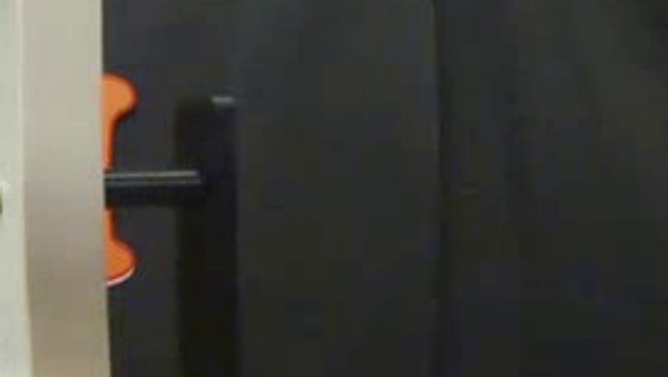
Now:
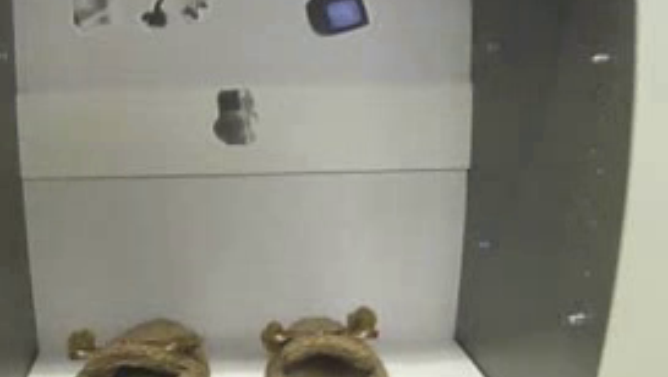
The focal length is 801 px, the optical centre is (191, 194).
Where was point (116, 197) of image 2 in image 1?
out of view
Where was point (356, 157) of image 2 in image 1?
out of view
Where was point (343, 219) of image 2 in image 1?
out of view
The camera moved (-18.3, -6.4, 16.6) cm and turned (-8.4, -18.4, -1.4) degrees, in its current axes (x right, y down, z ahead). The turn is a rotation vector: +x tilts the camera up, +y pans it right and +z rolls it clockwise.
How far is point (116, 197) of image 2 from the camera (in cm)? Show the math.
In image 1: out of view, so can't triangulate
Estimated depth ≈ 59.4 cm
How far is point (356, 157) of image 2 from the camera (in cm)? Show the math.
In image 1: out of view, so can't triangulate
Estimated depth ≈ 58.5 cm
